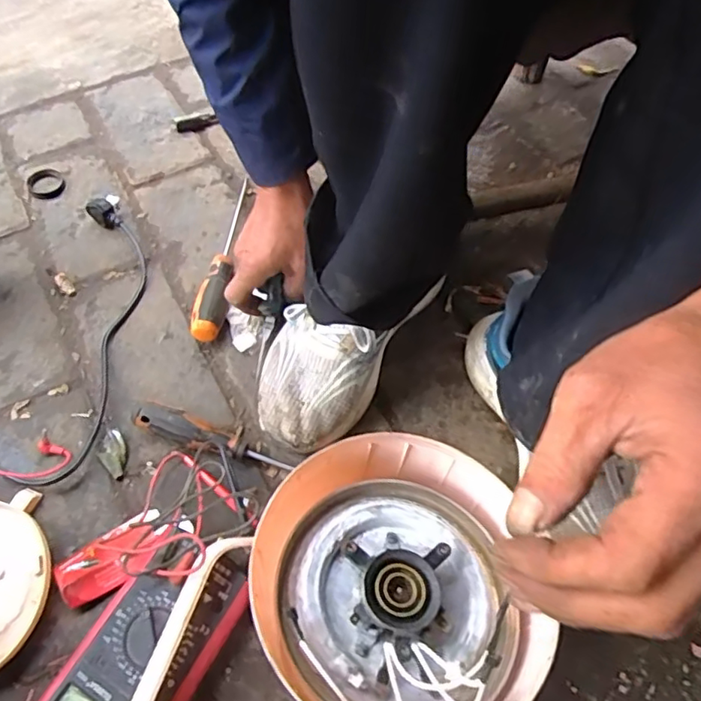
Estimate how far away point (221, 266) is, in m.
0.632
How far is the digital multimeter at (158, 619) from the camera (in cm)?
43.1
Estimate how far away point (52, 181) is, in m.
0.741
